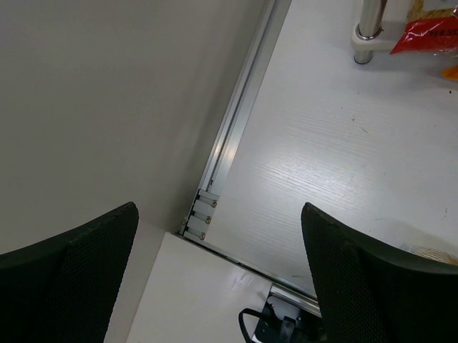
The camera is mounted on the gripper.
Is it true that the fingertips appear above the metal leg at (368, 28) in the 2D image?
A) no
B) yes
A
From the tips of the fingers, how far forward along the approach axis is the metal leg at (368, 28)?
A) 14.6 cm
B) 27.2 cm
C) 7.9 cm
B
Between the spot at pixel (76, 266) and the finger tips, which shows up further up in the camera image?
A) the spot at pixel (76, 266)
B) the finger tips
B
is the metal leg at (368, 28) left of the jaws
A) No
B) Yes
A
